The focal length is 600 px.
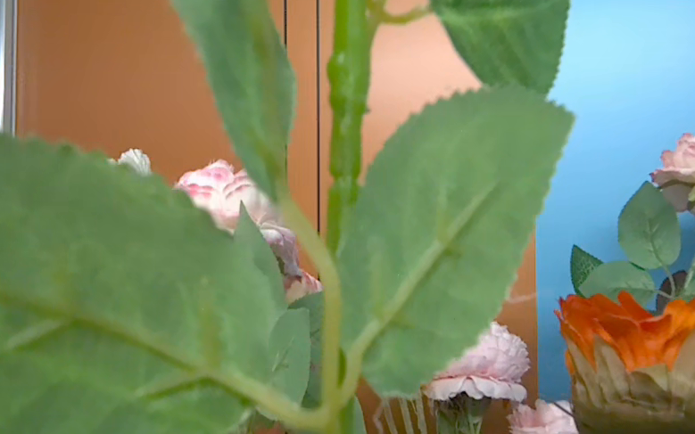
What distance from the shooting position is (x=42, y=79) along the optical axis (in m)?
0.709

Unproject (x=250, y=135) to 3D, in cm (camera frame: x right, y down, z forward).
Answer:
(-1.2, -0.9, 7.4)

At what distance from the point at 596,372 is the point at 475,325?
16.0 cm

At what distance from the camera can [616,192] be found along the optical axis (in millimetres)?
513

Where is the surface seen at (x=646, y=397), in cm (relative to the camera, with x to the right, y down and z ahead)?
(9.9, 5.6, 20.3)

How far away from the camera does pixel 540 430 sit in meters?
0.397

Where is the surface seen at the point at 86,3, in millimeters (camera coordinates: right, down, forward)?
(-307, -234, 694)

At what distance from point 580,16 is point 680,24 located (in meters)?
0.078

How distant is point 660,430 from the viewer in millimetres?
207

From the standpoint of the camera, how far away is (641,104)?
510 millimetres

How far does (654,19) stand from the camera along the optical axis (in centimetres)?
50.9

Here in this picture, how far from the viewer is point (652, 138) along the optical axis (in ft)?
1.661

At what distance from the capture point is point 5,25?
0.713 m

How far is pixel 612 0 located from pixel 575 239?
0.637 feet

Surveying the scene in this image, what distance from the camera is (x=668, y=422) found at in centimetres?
20.3
